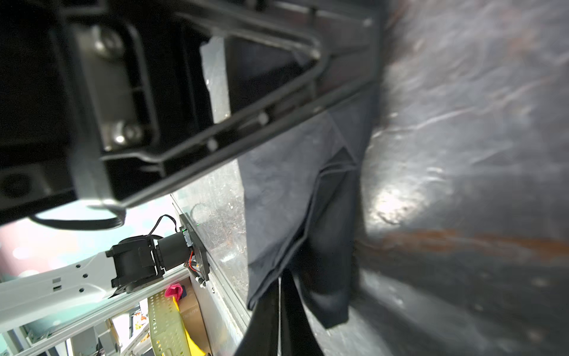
Operator: At what distance from the camera does the spot at pixel (105, 243) appear? In cm, please.
Robot: 60.0
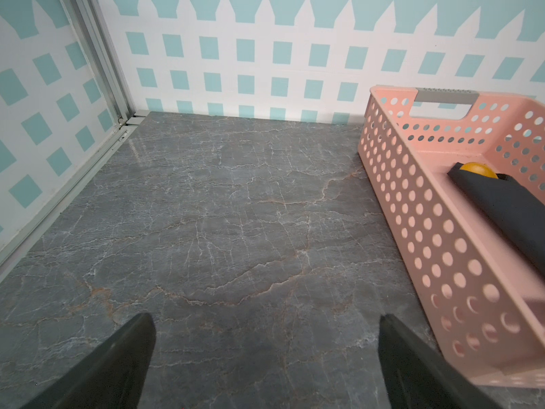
Operator: At what distance from the camera does the spot at pixel (45, 160) appear? In cm, please.
Robot: 30.1
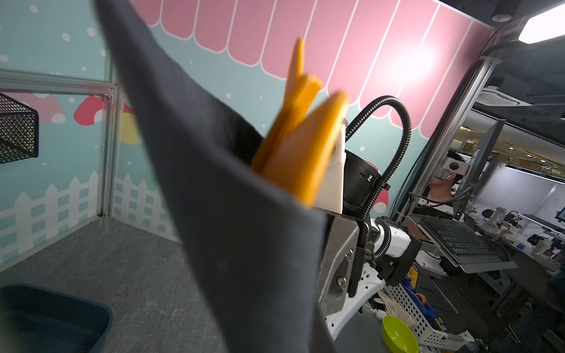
Operator: At what distance from the camera does the spot at pixel (139, 321) appear? In cm, please.
Robot: 6.4
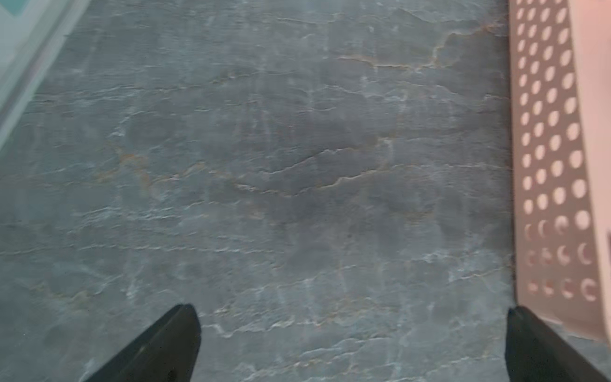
Operator: At what distance from the camera does the spot at pixel (211, 26) appear? In cm, please.
Robot: 26.0
